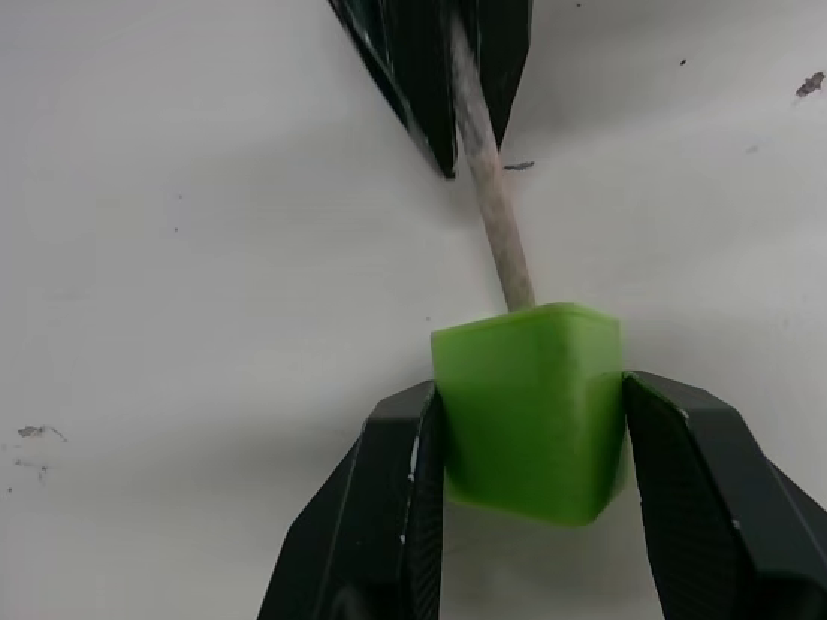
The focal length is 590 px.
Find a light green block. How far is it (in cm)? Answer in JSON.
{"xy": [527, 380], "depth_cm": 8.4}
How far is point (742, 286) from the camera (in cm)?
10.3
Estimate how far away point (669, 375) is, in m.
0.10
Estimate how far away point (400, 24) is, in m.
0.09
